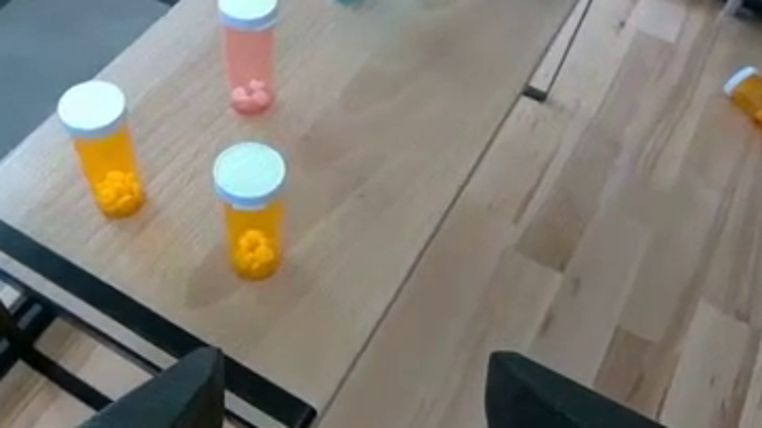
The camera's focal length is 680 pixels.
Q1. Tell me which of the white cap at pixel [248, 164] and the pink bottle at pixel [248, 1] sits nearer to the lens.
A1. white cap

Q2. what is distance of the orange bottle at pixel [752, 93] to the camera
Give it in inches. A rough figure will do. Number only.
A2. 22

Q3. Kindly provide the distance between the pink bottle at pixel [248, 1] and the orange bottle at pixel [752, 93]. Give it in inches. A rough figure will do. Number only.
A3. 18

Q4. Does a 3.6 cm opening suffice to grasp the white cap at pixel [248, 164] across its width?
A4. yes

